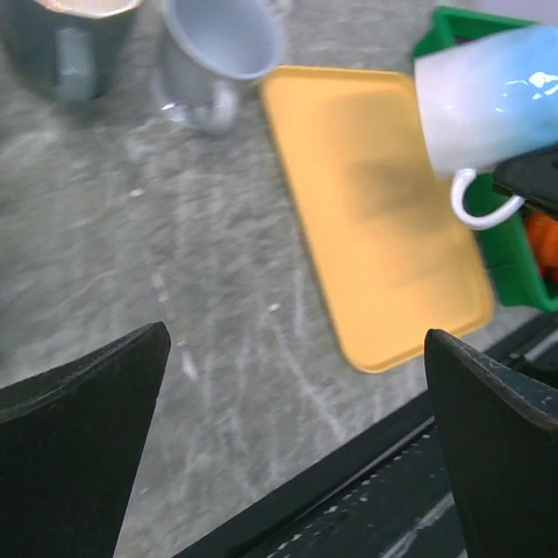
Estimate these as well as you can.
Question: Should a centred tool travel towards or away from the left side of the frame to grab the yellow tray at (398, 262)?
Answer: away from

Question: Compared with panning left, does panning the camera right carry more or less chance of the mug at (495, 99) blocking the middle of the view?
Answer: more

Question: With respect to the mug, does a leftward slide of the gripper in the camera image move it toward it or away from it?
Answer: away from it

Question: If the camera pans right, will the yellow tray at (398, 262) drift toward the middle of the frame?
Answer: yes

